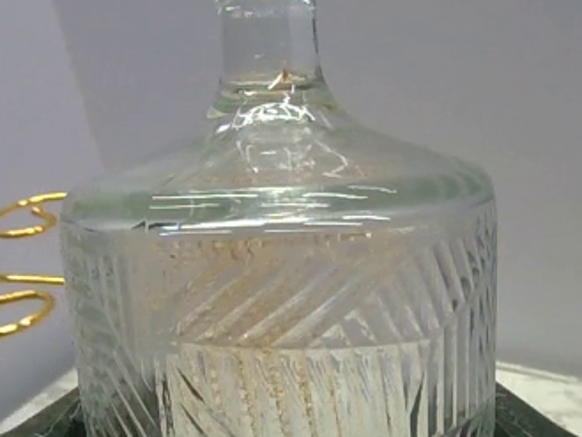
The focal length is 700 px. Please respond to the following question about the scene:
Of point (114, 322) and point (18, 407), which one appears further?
point (18, 407)

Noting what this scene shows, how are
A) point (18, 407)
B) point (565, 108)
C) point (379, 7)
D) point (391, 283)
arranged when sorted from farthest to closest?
point (18, 407) → point (379, 7) → point (565, 108) → point (391, 283)

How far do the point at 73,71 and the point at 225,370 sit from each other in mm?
903

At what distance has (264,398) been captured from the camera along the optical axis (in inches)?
3.33

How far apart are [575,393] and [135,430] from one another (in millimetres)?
699

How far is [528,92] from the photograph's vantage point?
0.644m

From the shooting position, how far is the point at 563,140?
64.4cm

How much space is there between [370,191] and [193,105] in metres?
0.785

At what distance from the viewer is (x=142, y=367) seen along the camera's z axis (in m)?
0.089

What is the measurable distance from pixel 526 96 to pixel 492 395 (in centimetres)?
58.5

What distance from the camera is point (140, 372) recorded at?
0.089m

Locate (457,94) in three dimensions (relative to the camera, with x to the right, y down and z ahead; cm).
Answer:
(16.1, -11.8, 68.0)

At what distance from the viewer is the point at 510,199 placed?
0.692 metres

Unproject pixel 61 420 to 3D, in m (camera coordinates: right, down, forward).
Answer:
(-0.037, 0.033, 0.111)

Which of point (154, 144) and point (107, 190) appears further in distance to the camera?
point (154, 144)

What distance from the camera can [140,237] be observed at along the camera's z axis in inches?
3.37

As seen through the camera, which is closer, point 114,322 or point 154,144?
point 114,322

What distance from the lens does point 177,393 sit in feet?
0.285

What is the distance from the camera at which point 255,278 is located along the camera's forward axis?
0.083 meters

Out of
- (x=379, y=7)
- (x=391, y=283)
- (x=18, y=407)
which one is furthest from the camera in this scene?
(x=18, y=407)

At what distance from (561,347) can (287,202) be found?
720 mm

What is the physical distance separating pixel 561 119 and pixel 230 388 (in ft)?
2.034

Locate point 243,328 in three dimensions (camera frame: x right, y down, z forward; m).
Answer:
(-0.006, 0.013, 0.084)
